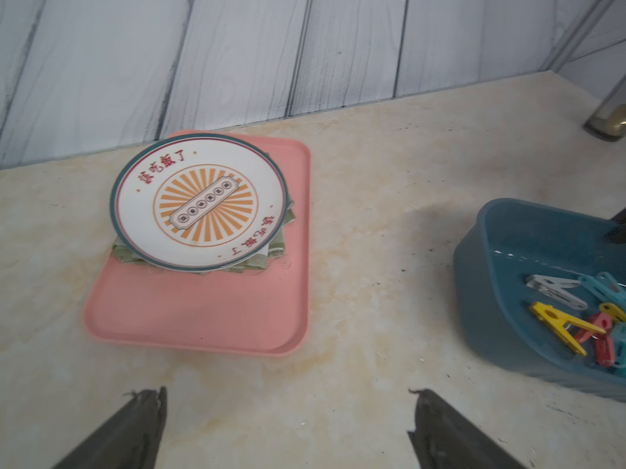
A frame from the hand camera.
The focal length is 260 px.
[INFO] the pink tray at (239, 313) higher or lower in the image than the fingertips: Higher
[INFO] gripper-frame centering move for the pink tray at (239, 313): Left by 4 cm; down by 9 cm
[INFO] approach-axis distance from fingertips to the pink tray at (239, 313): 15 cm
